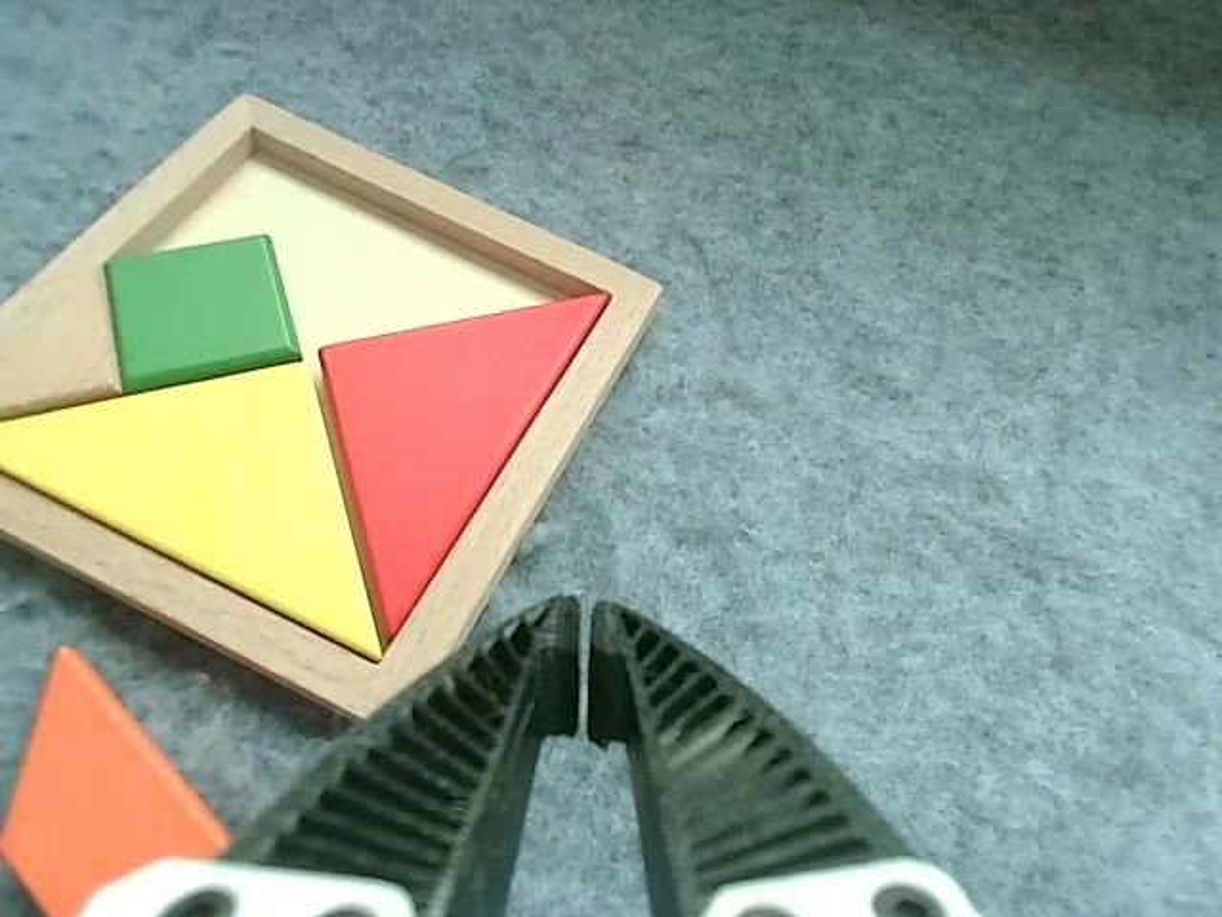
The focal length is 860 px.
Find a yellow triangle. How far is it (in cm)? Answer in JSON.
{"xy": [214, 472], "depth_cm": 17.1}
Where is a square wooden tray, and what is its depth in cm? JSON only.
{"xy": [256, 148], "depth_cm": 22.0}
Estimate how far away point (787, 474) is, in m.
0.203
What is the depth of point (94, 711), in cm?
14.8
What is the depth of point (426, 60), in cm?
25.2
